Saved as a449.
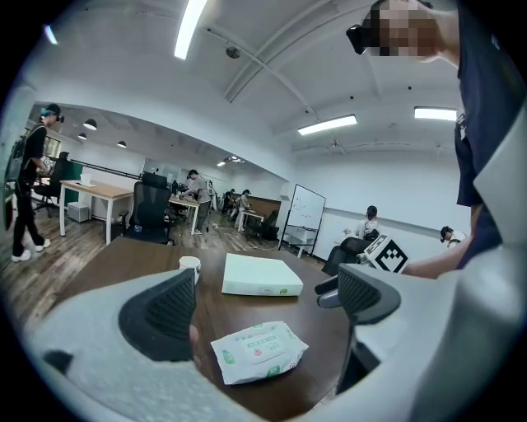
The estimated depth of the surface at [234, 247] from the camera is 2.70 meters.
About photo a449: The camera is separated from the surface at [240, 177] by 5.23 meters.
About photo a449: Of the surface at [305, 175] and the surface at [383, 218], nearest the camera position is the surface at [383, 218].
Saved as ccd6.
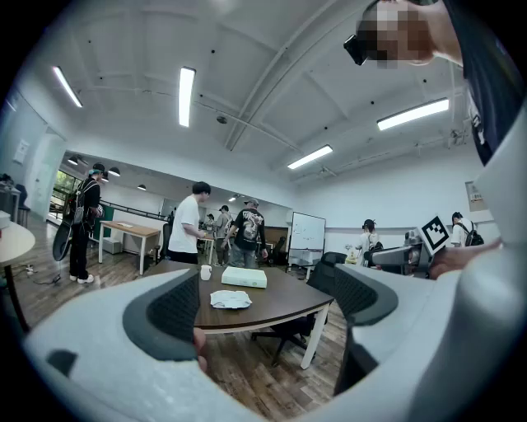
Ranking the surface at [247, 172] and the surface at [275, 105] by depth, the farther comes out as the surface at [247, 172].
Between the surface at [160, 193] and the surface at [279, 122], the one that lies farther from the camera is the surface at [160, 193].
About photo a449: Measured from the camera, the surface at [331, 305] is 0.18 meters away.
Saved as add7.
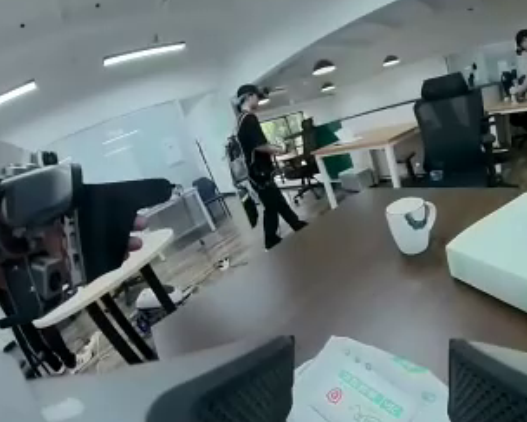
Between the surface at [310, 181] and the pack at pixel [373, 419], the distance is 4.27 meters.
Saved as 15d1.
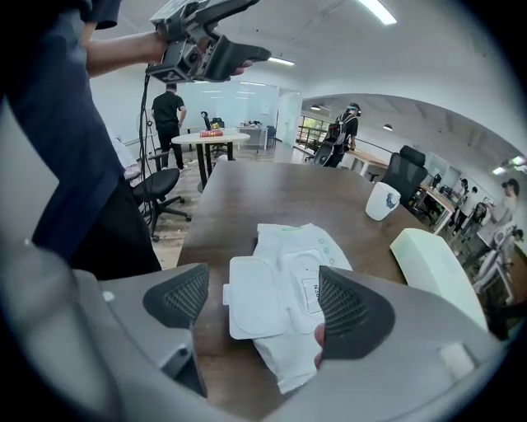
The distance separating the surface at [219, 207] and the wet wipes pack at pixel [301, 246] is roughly 0.20 meters.
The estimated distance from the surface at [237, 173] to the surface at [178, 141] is 1.15 meters.
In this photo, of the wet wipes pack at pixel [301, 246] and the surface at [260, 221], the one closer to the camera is the wet wipes pack at pixel [301, 246].
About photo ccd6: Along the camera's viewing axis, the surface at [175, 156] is 2.78 meters out.
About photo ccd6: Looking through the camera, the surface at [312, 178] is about 4.17 meters away.
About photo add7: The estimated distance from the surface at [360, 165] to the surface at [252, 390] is 3.71 meters.
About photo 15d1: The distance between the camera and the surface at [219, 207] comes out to 0.28 meters.
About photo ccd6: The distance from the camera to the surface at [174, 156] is 2.77 meters.
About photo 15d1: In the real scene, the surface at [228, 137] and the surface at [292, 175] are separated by 1.09 meters, point to point.
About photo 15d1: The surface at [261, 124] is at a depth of 3.88 meters.
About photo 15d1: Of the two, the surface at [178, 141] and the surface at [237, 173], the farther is the surface at [178, 141].
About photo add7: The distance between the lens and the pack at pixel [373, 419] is 0.18 meters.
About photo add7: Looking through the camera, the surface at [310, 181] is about 4.34 meters away.
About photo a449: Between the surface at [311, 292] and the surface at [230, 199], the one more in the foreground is the surface at [311, 292].
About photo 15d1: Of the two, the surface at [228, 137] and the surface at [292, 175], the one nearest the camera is the surface at [292, 175].
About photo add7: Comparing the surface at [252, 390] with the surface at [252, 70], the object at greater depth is the surface at [252, 70].
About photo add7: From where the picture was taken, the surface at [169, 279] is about 3.55 meters away.
